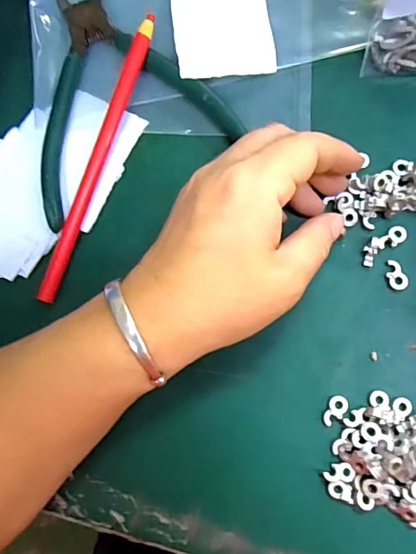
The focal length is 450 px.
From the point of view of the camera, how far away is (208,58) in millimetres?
250

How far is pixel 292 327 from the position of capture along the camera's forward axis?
23.1 cm

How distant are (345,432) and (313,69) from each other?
19.6 cm

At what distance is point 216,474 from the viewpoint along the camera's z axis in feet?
0.746

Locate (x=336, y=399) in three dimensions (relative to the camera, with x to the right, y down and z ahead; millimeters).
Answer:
(64, 61, 224)

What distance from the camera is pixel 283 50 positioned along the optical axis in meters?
0.253

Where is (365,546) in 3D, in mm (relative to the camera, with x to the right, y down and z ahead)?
(75, 129, 214)

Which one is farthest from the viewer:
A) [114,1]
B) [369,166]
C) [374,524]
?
[114,1]

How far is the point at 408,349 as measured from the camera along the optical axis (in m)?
0.227

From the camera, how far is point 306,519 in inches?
8.62

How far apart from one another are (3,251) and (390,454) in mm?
226

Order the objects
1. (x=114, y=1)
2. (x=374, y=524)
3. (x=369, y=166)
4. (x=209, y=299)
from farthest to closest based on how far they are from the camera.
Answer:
(x=114, y=1), (x=369, y=166), (x=374, y=524), (x=209, y=299)

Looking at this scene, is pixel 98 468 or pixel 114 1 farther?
pixel 114 1

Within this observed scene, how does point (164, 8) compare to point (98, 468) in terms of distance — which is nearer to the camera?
point (98, 468)

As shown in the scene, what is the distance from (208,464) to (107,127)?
0.186 m

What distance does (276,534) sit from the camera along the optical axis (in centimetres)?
22.1

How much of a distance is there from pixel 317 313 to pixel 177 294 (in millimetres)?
88

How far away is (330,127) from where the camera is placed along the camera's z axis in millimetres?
247

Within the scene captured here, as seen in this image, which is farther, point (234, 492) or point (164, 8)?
point (164, 8)

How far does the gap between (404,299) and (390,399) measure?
0.166 feet

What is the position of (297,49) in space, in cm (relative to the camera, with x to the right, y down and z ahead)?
(5.0, -12.8, 25.4)

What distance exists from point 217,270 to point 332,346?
0.090 metres

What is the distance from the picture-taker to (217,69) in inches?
9.80
